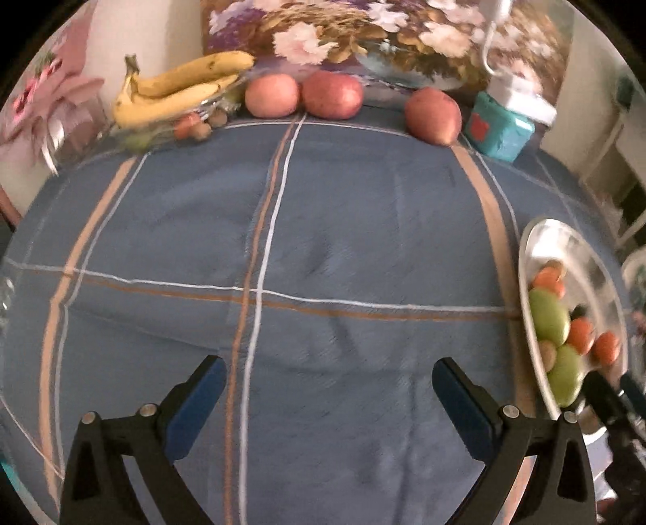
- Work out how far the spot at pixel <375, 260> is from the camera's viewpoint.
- Depth: 17.9 cm.
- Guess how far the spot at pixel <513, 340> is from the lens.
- That's 15.6 cm.
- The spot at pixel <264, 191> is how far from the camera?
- That's 20.2 cm.
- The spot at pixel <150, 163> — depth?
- Around 22.5 cm.
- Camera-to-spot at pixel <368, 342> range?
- Depth: 15.3 cm.
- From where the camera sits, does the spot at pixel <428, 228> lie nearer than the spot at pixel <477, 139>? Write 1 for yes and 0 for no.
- 1
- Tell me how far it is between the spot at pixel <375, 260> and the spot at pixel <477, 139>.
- approx 28.4 cm
